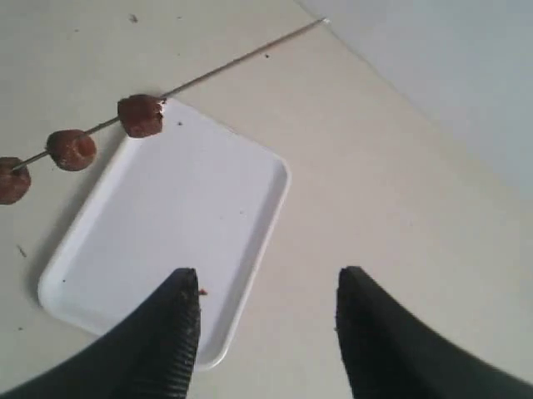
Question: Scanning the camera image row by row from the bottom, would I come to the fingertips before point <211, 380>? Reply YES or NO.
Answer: NO.

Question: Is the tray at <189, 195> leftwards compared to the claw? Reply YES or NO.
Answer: YES

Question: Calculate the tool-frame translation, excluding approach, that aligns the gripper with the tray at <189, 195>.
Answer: Left: 3.4 inches, down: 4.2 inches.

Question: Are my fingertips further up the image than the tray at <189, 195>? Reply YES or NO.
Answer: NO.

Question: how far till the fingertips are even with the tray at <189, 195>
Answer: Roughly 13.4 inches.

